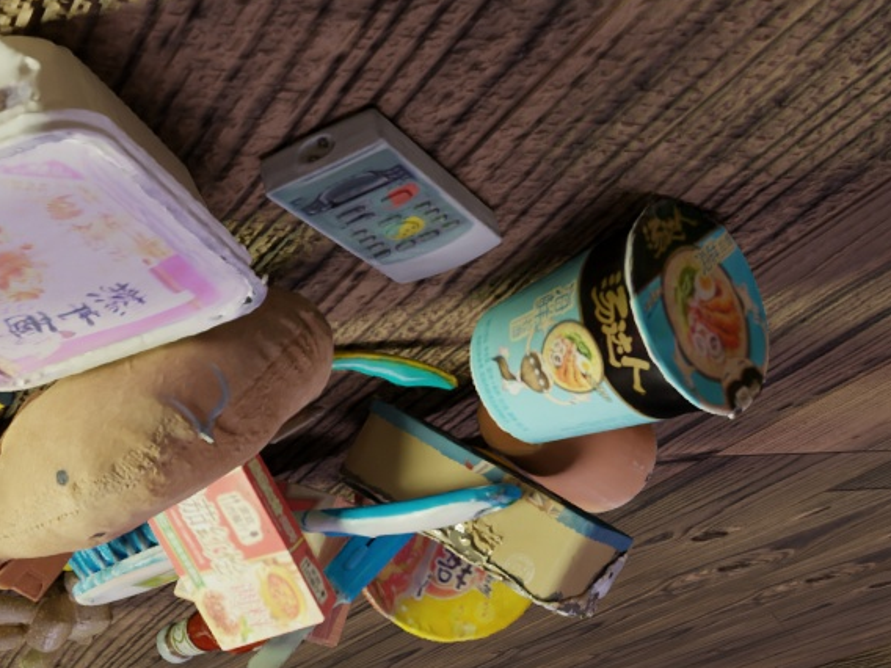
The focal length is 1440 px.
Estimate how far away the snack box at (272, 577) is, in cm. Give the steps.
Edges: (254, 458), (315, 639)
Physical size ≈ 12.6 cm
Size in the image = √((315 − 254)² + (639 − 458)²) = 191 px
Distance = focal length × physical size / size in the image = 1440 × 12.6 / 191 = 95.0 cm
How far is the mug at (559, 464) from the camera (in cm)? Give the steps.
Edges: (480, 434), (656, 456)
Physical size ≈ 11.3 cm
Size in the image = √((656 − 480)² + (456 − 434)²) = 177 px
Distance = focal length × physical size / size in the image = 1440 × 11.3 / 177 = 91.9 cm
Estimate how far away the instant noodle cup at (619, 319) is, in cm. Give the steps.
Edges: (470, 340), (768, 338)
Physical size ≈ 15.1 cm
Size in the image = √((768 − 470)² + (340 − 338)²) = 298 px
Distance = focal length × physical size / size in the image = 1440 × 15.1 / 298 = 73.0 cm
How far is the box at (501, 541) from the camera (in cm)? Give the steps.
Edges: (359, 432), (611, 586)
Physical size ≈ 17.9 cm
Size in the image = √((611 − 359)² + (586 − 432)²) = 295 px
Distance = focal length × physical size / size in the image = 1440 × 17.9 / 295 = 87.4 cm
